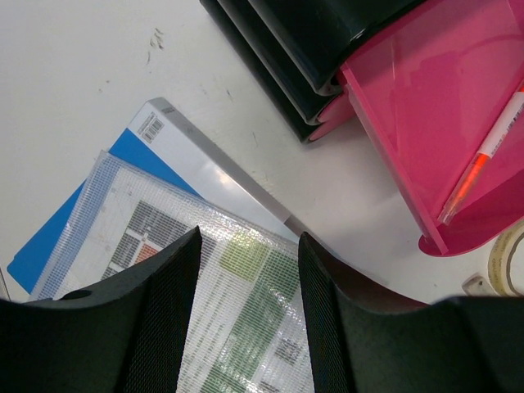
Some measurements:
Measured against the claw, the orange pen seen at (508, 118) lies right.
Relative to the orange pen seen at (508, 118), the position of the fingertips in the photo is lower.
